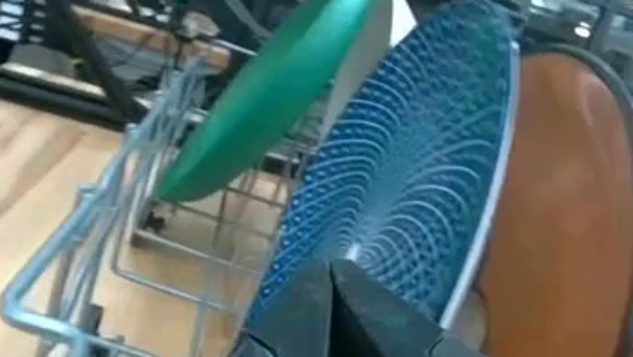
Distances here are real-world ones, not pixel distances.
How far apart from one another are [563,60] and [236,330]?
0.288 m

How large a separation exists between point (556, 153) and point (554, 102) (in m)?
0.019

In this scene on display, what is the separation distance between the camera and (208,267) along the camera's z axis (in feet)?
1.599

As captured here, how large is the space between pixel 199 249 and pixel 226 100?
13.6 centimetres

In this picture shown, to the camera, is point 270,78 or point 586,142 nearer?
point 586,142

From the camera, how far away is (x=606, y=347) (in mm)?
158

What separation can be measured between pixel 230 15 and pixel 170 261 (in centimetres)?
35.8

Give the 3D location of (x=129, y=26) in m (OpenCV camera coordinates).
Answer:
(-0.622, -0.505, 1.934)

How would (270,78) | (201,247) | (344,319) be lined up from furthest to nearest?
(201,247) → (270,78) → (344,319)

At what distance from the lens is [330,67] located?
0.390 metres

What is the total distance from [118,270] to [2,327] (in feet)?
0.345

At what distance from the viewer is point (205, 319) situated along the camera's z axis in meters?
0.416

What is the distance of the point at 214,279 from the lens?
47.1 cm

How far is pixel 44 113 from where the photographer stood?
0.722 meters

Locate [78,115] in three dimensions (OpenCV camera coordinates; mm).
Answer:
(-303, -81, 738)

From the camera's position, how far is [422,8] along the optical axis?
0.667m

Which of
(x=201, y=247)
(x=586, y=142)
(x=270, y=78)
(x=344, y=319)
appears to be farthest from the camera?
(x=201, y=247)

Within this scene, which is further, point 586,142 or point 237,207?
point 237,207

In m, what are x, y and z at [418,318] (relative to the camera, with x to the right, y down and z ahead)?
(0.014, 0.019, 0.081)

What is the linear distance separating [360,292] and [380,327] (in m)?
0.013

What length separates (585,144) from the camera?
8.01 inches

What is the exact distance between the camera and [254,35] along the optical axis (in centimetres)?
70.7

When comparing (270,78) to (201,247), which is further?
(201,247)
